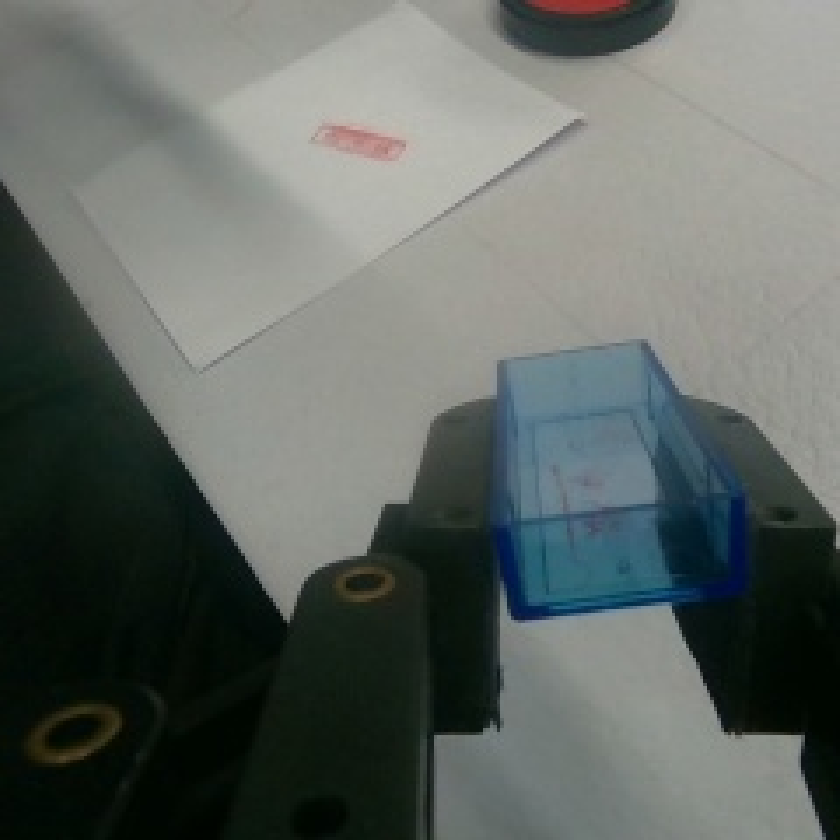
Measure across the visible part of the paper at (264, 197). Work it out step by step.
Actual span ≈ 14.6 cm
Edges: (138, 279), (480, 59)
Span in pixels = √((480 − 138)² + (279 − 59)²) = 407 px
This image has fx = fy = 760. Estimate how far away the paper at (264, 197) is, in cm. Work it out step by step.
Depth = focal length × actual span ÷ span in pixels = 760 × 14.6 ÷ 407 = 27.3 cm
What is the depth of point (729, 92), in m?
0.261
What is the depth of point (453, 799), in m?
0.158
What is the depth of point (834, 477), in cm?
18.5
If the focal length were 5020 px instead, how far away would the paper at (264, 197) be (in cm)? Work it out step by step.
Depth = focal length × actual span ÷ span in pixels = 5020 × 14.6 ÷ 407 = 180.1 cm
